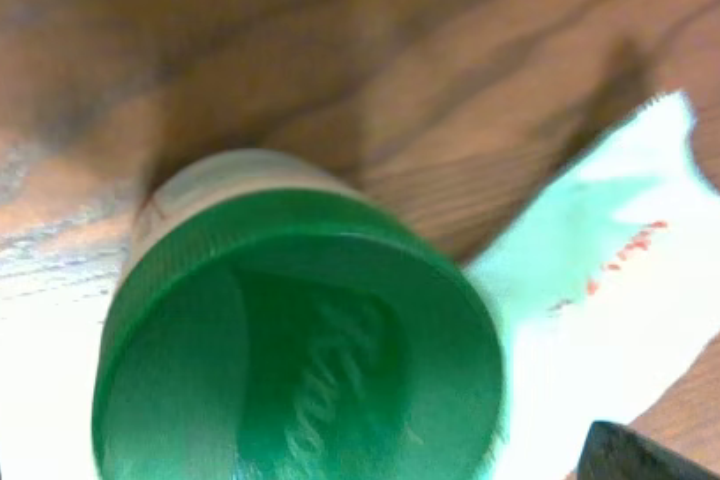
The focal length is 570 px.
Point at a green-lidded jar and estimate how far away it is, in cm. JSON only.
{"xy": [297, 406], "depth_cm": 8.6}
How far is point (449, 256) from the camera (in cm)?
17.4
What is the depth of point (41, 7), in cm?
13.7
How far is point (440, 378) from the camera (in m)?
0.09
